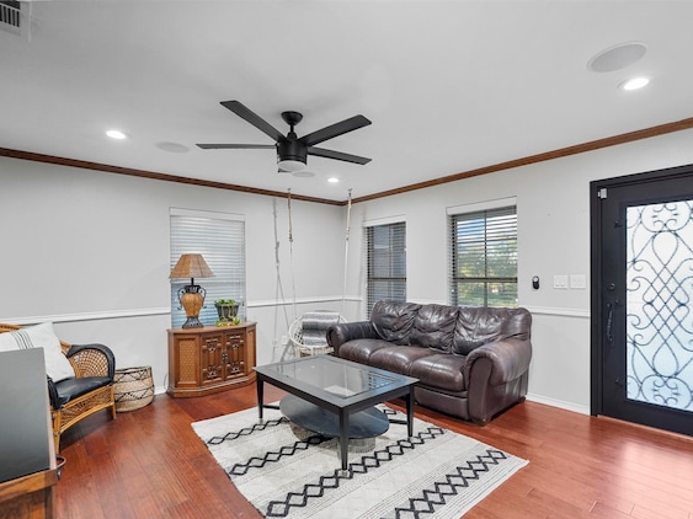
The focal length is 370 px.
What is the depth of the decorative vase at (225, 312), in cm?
442.2
